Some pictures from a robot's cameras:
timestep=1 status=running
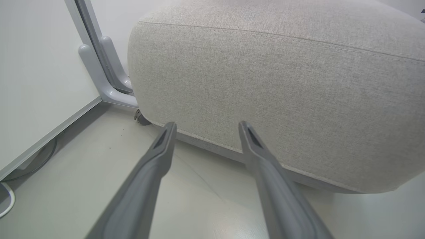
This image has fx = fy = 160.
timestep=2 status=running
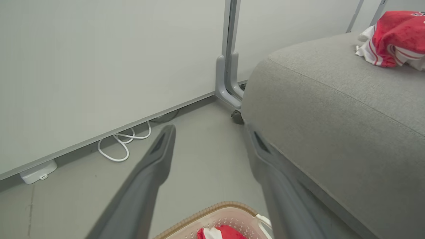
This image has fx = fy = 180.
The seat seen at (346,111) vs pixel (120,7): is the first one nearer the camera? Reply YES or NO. YES
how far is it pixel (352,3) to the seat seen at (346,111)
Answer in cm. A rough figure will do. 130cm
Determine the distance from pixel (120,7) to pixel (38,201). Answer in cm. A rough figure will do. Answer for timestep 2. 60cm
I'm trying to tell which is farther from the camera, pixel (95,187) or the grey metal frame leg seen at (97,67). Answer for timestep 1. the grey metal frame leg seen at (97,67)
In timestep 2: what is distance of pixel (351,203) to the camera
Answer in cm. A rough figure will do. 37cm
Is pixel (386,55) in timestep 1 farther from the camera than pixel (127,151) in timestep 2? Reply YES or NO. NO
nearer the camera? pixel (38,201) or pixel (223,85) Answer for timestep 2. pixel (38,201)
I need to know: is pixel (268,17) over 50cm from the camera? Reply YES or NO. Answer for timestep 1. NO
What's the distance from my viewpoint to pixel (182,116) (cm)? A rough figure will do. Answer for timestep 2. 81cm
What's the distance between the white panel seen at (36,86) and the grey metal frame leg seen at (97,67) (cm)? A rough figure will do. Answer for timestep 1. 17cm
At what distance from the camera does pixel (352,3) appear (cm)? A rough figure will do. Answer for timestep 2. 113cm
